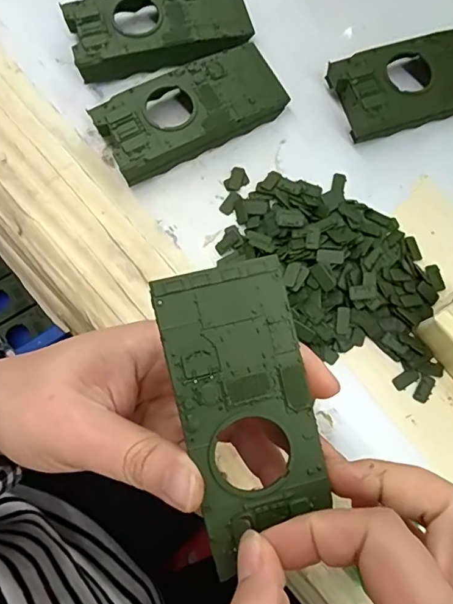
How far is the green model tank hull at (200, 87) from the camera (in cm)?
27.7
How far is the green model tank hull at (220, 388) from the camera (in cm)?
17.3
